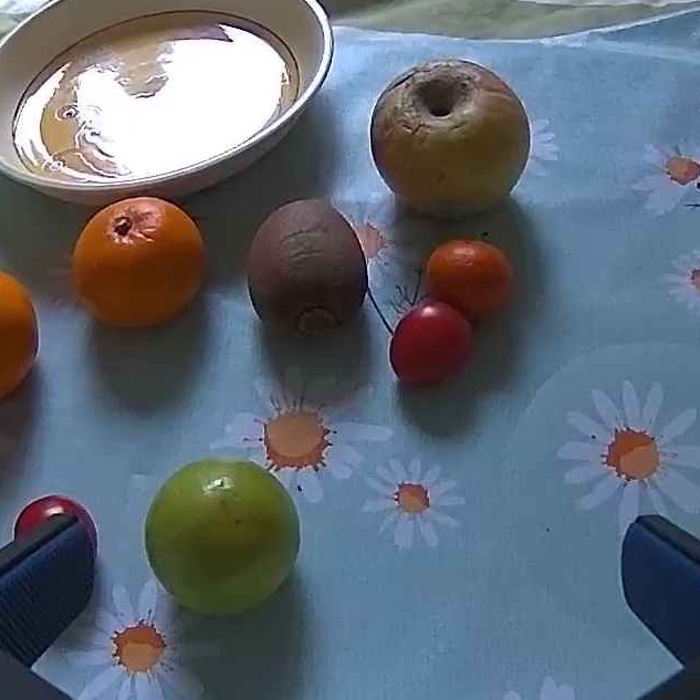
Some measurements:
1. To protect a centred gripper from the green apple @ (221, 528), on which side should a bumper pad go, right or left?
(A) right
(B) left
B
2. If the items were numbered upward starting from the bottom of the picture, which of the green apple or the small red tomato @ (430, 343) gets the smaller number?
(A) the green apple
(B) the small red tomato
A
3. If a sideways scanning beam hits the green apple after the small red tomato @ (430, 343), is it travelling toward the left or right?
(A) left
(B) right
A
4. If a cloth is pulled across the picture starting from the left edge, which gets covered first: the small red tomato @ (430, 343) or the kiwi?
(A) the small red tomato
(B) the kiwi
B
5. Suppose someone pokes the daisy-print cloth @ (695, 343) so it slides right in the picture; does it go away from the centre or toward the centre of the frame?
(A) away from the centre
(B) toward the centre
A
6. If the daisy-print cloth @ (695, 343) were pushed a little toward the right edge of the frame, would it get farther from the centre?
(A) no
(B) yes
B
